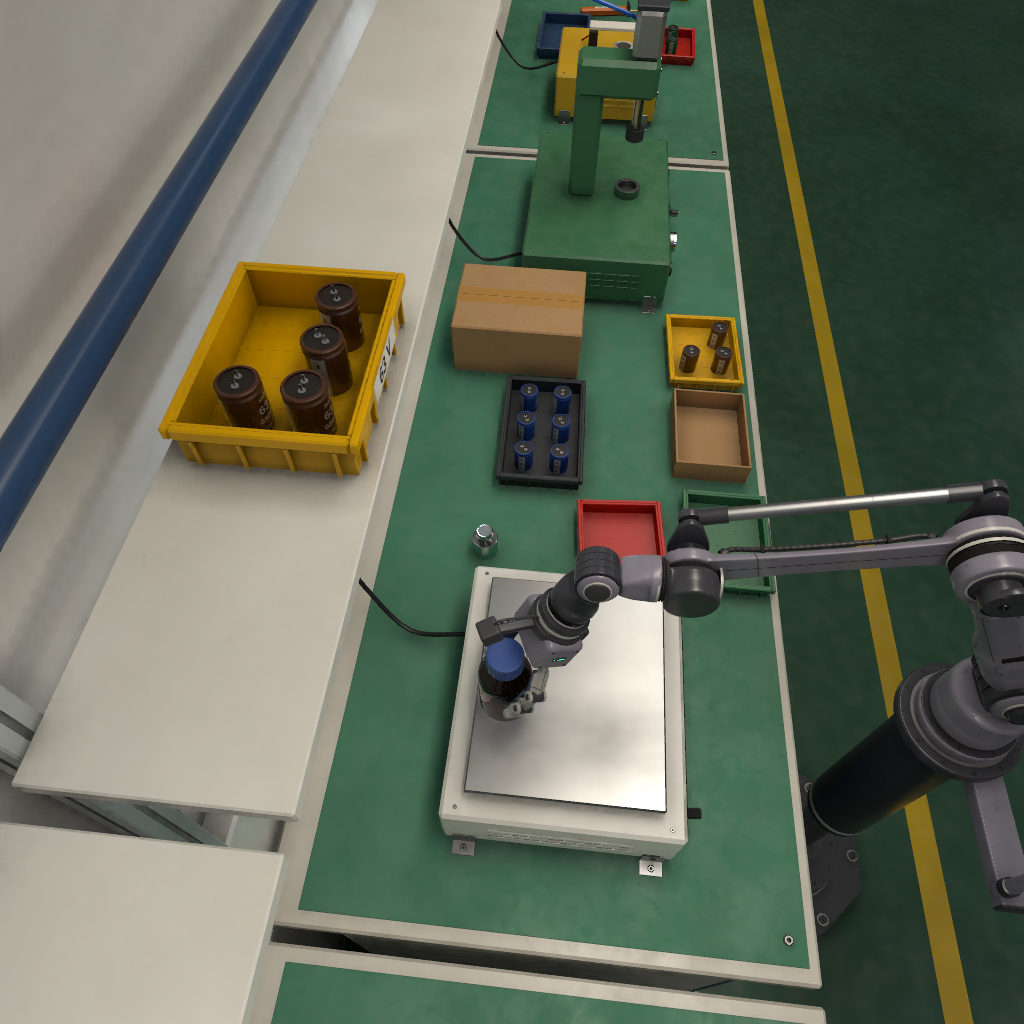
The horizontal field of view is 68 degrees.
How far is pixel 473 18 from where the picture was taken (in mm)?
1052

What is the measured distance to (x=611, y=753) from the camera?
999 mm

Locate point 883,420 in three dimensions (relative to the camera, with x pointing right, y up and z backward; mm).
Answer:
(1273, 314, -2593)

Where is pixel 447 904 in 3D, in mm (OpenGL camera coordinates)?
(-87, -527, -1017)

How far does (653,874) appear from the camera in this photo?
3.404ft

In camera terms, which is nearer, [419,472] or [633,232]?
[419,472]

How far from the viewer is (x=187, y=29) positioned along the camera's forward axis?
65.7 cm

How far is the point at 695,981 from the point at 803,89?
4.13 m

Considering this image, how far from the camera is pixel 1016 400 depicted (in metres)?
2.65

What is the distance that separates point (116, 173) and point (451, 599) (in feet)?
2.75

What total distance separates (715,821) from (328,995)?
56.3 cm

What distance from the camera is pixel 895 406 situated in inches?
103.59

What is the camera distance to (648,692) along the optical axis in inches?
41.26

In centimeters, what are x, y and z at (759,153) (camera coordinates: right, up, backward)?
(116.0, 168.0, -354.7)

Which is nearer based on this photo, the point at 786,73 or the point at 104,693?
the point at 104,693

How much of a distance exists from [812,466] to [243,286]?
2183 millimetres

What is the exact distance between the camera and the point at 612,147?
187.2 centimetres

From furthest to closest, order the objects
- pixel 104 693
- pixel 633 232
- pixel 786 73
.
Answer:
pixel 786 73, pixel 633 232, pixel 104 693

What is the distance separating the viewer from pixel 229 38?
735 millimetres

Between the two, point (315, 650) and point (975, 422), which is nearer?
point (315, 650)

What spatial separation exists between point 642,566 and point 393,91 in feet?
2.15

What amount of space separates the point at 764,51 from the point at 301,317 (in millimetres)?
4446

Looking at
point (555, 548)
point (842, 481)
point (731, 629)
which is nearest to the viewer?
point (731, 629)
